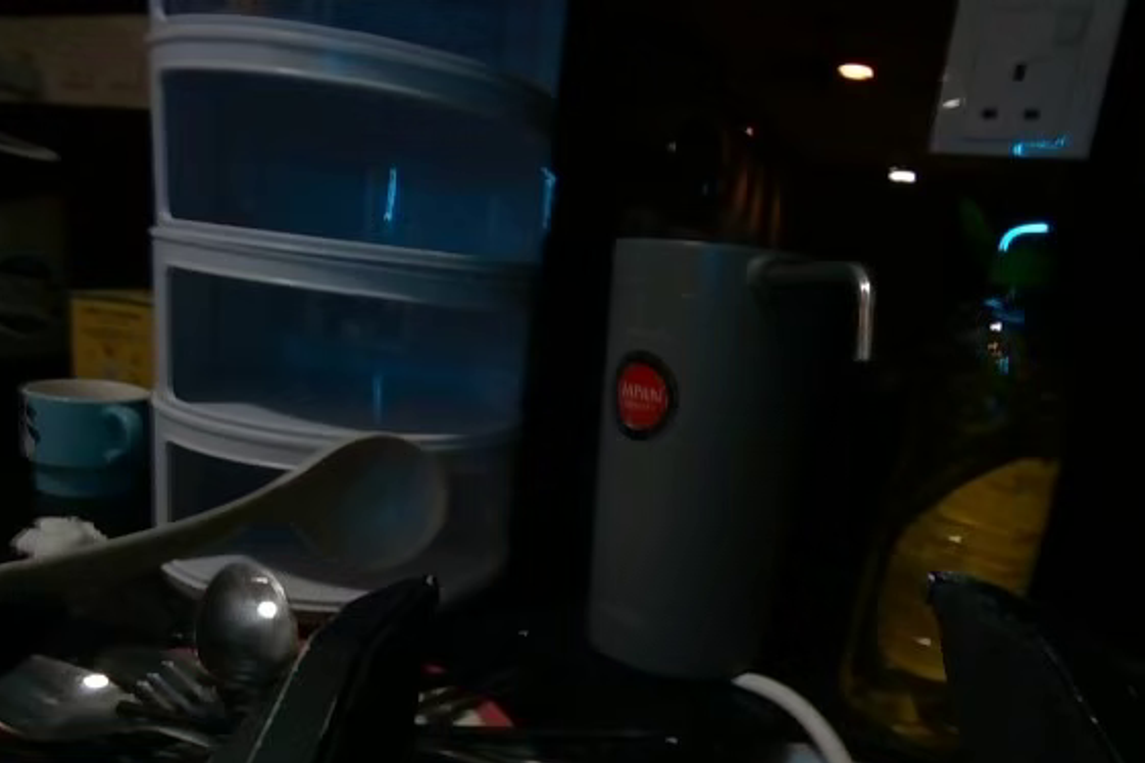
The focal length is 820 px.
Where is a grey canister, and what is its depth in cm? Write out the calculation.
Position in the image: (705, 325)
Endpoints: (710, 675), (747, 248)
Apparent span = √((747 − 710)² + (675 − 248)²) = 429 px
True span ≈ 23.5 cm
Distance = focal length × true span / apparent span = 820 × 23.5 / 429 = 44.9 cm
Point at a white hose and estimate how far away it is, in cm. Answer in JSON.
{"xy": [790, 702], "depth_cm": 45.2}
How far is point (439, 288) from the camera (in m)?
0.45
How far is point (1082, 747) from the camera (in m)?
0.07
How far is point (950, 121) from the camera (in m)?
0.46
